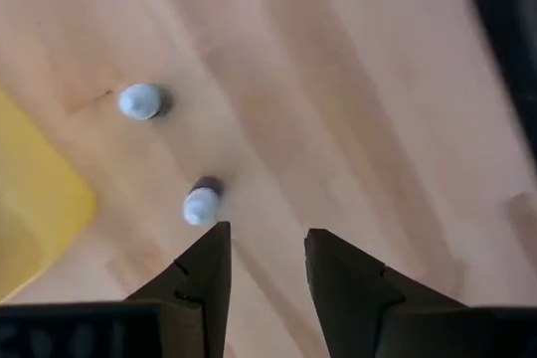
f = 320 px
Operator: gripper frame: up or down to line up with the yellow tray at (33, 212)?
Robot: down
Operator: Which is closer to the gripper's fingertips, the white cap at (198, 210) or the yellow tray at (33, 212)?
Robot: the white cap
